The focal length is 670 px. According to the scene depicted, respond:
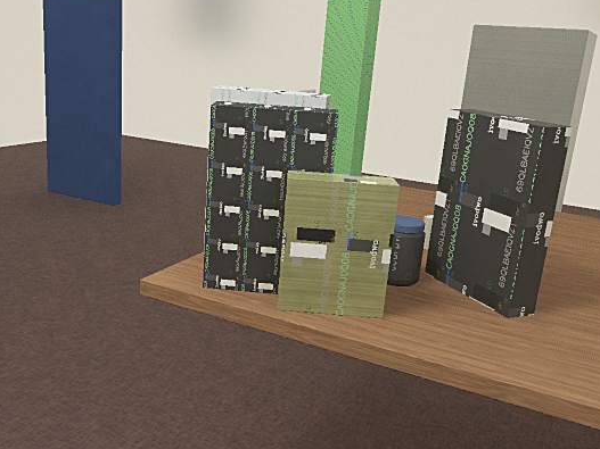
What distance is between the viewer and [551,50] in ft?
8.462

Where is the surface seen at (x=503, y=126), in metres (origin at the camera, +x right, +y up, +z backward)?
(0.316, 0.152, -1.079)

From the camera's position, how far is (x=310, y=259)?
101.2 cm

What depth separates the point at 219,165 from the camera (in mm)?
1042

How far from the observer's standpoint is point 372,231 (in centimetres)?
100.2

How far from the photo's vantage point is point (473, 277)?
1.155m

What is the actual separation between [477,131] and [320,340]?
1.443 ft

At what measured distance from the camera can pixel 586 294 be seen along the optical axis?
48.52 inches

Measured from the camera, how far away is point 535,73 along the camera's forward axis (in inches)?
103.05

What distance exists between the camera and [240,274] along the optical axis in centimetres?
108.9

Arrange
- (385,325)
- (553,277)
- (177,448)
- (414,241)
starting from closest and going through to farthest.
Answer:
(385,325), (414,241), (553,277), (177,448)

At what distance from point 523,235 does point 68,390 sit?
152.6 centimetres

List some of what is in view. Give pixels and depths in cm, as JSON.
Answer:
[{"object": "jar", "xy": [407, 251], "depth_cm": 116.5}, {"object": "box", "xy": [336, 243], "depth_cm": 100.6}]

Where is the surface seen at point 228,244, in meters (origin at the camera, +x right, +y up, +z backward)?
(-0.116, -0.033, -1.076)

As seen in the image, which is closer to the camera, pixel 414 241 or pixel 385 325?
pixel 385 325

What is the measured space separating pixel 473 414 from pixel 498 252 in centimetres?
120.2

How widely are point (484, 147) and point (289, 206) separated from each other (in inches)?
13.87

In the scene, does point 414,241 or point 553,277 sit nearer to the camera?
point 414,241
